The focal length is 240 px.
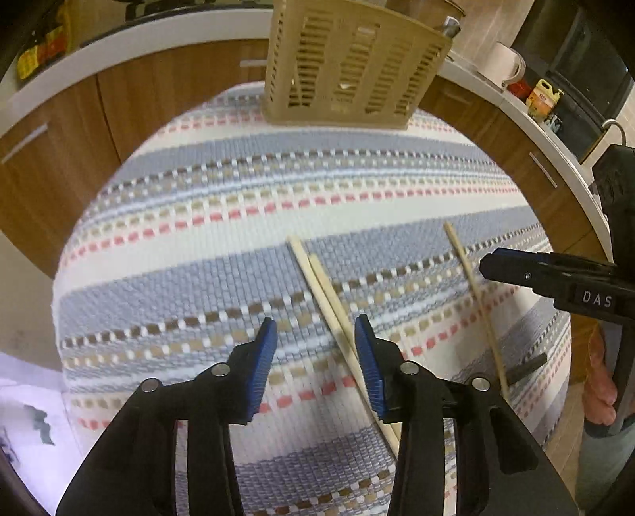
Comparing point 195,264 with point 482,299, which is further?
point 482,299

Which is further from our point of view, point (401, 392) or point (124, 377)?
point (124, 377)

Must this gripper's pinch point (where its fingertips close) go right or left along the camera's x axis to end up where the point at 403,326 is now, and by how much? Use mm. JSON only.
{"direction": "right", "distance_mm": 58}

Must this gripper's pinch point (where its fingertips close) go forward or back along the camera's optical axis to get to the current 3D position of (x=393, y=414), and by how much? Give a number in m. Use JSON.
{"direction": "back", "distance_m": 0.066}

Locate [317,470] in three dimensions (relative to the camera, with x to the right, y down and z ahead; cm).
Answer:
(0.0, 11.6, 10.0)

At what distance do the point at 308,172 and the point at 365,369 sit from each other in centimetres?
15.7

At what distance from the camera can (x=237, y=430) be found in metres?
0.103

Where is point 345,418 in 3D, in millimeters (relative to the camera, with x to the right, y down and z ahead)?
(16, 88, 117)

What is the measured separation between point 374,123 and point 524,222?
25.7 cm

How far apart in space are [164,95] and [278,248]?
1.112 ft

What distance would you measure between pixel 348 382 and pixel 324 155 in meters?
0.184

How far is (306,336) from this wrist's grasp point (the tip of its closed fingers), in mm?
10

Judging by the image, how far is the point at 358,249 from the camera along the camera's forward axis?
169 mm

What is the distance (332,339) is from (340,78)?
224mm

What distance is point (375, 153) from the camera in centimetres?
22.6

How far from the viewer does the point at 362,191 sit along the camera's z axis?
0.642 feet

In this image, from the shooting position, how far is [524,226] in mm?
250

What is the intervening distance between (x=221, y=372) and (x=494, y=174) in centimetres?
41.3

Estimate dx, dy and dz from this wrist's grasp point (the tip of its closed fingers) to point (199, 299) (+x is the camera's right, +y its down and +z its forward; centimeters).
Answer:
(-6.9, -1.3, 0.0)

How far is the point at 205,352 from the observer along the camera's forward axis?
119 mm

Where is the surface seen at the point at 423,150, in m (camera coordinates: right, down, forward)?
(0.131, -0.138, 0.255)

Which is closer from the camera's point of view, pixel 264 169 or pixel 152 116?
pixel 264 169

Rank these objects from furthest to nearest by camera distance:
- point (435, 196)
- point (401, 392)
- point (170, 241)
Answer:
point (435, 196), point (170, 241), point (401, 392)

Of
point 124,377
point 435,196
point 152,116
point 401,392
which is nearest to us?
point 401,392

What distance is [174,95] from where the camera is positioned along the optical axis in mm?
263

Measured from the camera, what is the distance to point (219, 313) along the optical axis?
0.130 m

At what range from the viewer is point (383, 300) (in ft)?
0.510
